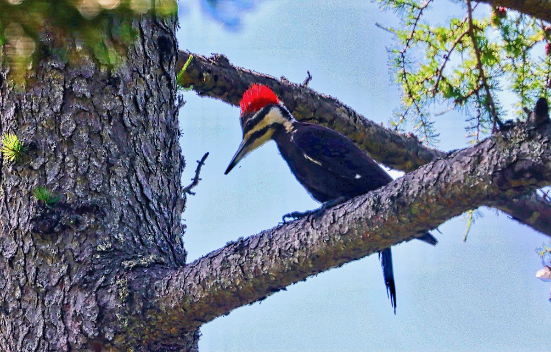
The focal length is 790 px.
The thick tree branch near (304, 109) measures 1.8 inches across.
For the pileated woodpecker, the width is 4.6 inches.
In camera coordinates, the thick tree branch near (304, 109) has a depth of 44.4 inches.
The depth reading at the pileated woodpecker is 38.9 inches.
